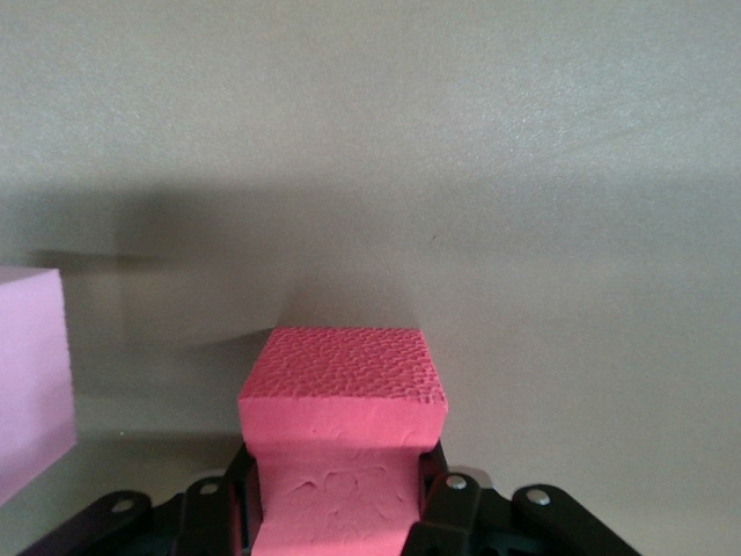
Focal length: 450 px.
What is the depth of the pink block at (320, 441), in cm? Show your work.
Real size ≈ 5.3 cm
Opposite edges: (246, 441), (435, 441)
Apparent size = 435 - 246 = 189 px
Distance = focal length · real size / apparent size = 450 · 5.3 / 189 = 12.6 cm
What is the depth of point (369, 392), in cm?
12.5
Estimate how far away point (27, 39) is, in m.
0.154
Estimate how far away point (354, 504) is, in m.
0.128
